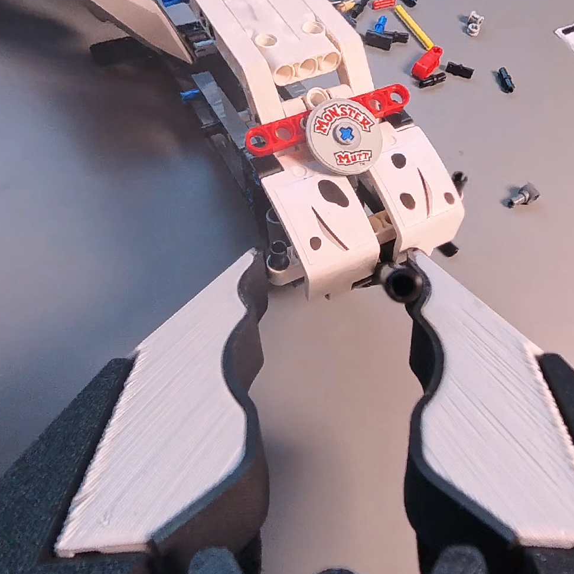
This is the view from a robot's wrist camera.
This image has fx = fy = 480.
- How far back is the spot at (61, 56) relative to the spot at (420, 186), as seen by the camera? Tell me briefly.
- 128 mm more distance.
- how about the spot at (490, 320), is it farther than 190 mm from the camera
Return a boolean.
- False
- Depth of the spot at (151, 236) from the viewer? Tell me briefly.
- 221 mm.
- Between the spot at (80, 89) and the spot at (328, 214), which is at greater depth? Tell me briefly.
- the spot at (80, 89)
- The spot at (470, 516) is how far from the camera? Tell me briefly.
- Around 62 mm.
- How far is the spot at (61, 56) from the spot at (490, 320)? Tell me briefly.
- My estimate is 270 mm.
- I need the actual distance from the spot at (80, 89) to the spot at (151, 236), not the on-screen one. Tell me briefly.
- Roughly 100 mm in a straight line.
